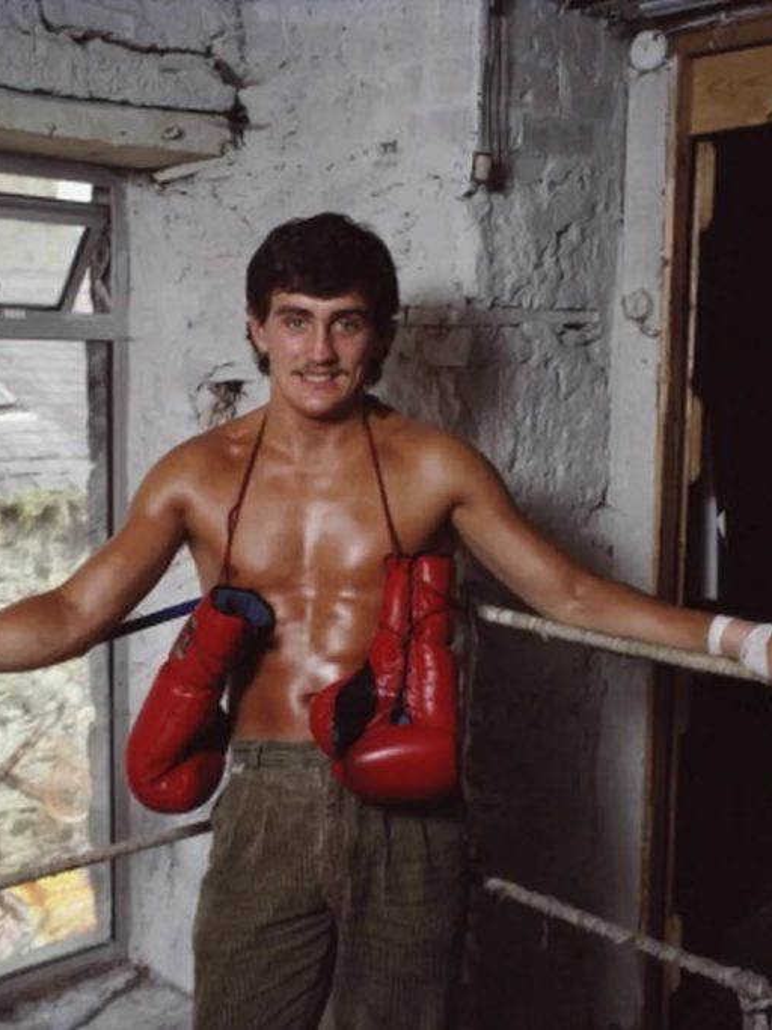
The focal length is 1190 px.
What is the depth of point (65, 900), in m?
4.129
